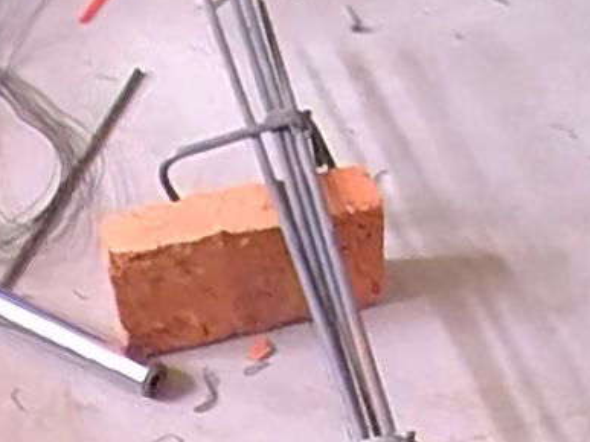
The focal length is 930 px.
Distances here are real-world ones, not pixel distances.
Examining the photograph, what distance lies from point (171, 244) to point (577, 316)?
29.9 cm

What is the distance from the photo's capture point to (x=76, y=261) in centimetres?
74.7

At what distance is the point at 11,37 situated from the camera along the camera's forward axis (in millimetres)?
975

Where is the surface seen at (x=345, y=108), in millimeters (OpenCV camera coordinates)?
(48, -107, 894)

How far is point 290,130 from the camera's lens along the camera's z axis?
26.75 inches

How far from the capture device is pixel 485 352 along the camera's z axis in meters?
0.664

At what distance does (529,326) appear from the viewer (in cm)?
66.4

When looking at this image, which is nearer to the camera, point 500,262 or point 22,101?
point 500,262

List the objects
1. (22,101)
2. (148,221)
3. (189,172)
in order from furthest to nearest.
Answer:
(22,101)
(189,172)
(148,221)

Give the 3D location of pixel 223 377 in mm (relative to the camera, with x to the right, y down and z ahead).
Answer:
(-51, 111, 663)

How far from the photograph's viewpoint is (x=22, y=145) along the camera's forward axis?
2.825 ft

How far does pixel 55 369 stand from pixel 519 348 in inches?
12.96

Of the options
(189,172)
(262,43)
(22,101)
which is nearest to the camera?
(189,172)

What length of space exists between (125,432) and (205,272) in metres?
0.120

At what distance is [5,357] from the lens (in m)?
0.675

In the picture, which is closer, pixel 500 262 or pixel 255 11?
pixel 500 262

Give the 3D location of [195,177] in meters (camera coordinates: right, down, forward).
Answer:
(-0.075, -0.033, 0.706)

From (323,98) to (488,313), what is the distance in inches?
13.81

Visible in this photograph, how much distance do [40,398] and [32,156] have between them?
0.271 m

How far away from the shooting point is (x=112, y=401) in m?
0.649

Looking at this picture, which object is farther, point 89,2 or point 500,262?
point 89,2

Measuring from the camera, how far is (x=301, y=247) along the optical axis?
2.023 feet

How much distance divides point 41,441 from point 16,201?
9.53 inches
